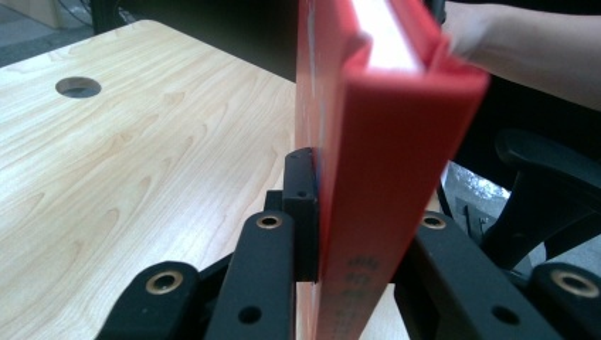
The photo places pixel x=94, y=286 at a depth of 9.7 inches.
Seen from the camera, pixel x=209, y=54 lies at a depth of 22.0 inches.
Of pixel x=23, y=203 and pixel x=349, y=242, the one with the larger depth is pixel x=23, y=203.
